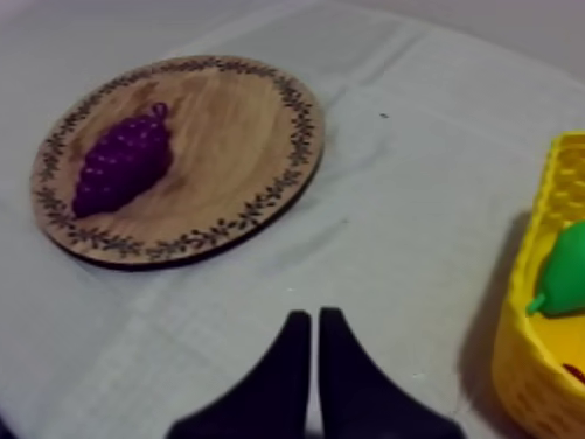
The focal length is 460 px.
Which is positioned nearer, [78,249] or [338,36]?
[78,249]

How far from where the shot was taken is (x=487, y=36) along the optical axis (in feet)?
1.89

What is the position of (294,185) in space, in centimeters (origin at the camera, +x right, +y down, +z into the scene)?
(0.2, -2.9, 38.0)

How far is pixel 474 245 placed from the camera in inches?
13.78

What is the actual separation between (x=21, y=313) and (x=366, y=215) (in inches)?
11.83

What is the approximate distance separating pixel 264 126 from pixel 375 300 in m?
0.21

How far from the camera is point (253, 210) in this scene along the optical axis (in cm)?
36.7

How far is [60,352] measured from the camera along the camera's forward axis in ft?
0.98

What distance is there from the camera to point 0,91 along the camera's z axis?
540 millimetres

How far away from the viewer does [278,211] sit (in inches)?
14.88

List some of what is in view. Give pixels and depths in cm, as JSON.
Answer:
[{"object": "pear", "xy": [583, 266], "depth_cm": 27.6}]

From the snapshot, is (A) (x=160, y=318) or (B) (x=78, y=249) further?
(B) (x=78, y=249)

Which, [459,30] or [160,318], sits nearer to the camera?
[160,318]

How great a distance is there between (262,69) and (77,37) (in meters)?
0.34

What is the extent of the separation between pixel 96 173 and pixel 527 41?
56.8 centimetres

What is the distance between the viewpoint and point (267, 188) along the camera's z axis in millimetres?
384

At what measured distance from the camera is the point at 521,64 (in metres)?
0.54

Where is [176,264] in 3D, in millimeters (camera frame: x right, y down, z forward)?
(-91, 35, 348)
